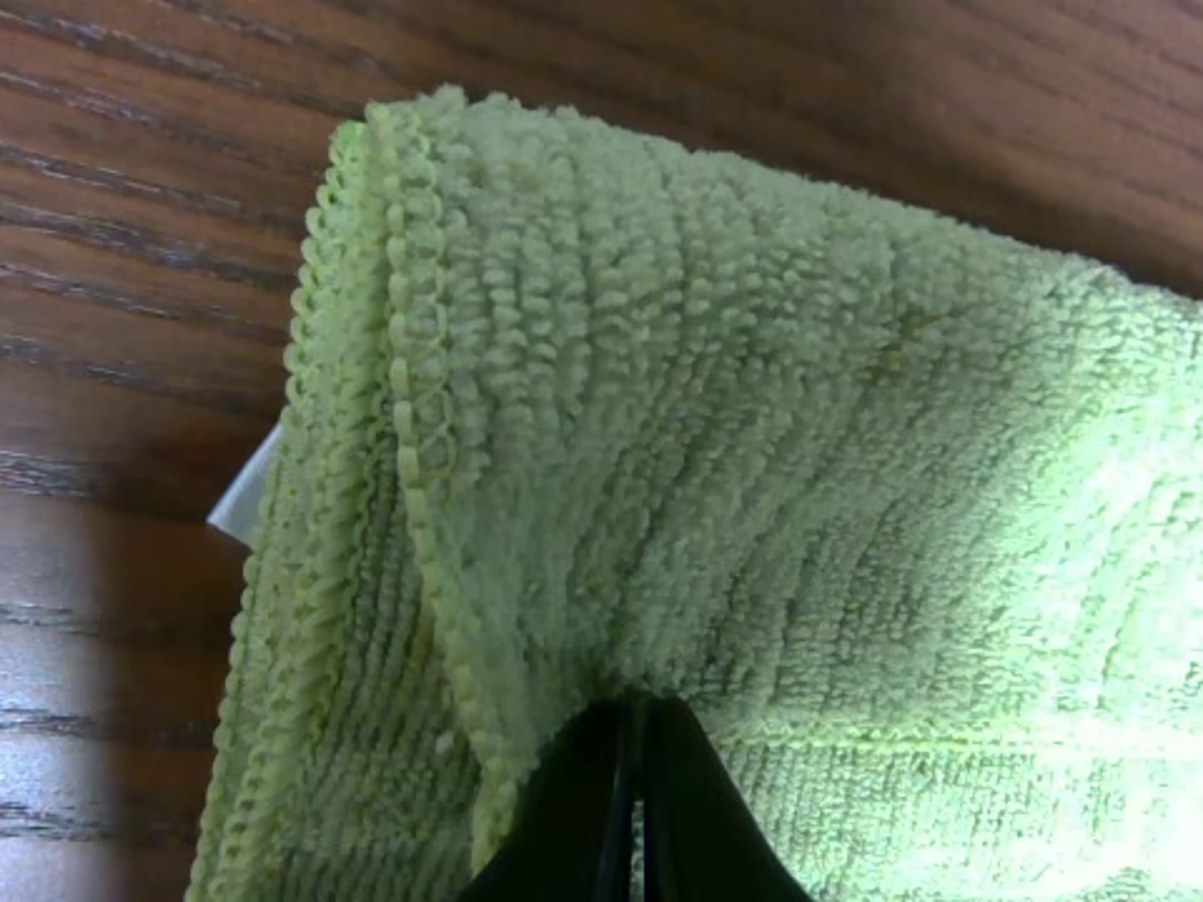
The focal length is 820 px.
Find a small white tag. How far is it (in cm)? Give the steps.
Location: (236, 512)
Edge pixels: (228, 531), (279, 428)
Size in pixels = √((279 − 228)² + (531 − 428)²) = 115 px
True size ≈ 1.1 cm
Distance from the camera = focal length × true size / size in pixels = 820 × 1.1 / 115 = 7.8 cm
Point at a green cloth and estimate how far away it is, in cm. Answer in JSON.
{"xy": [755, 447], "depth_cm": 8.9}
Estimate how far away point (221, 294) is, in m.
0.08
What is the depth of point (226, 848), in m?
0.08
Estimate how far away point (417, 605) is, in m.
0.08
